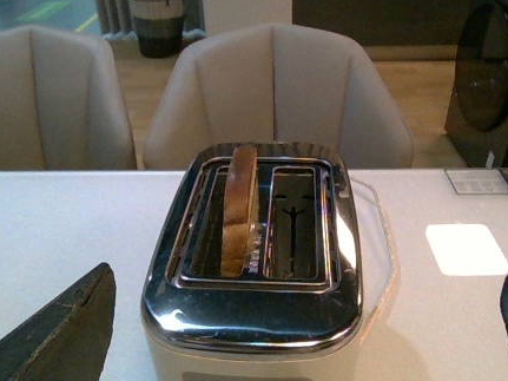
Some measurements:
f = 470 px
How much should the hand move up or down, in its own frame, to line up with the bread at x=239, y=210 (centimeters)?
down 12.6 centimeters
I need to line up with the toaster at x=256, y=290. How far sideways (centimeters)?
left 1.7 centimeters
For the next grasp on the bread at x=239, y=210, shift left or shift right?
left
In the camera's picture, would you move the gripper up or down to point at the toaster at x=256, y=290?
down
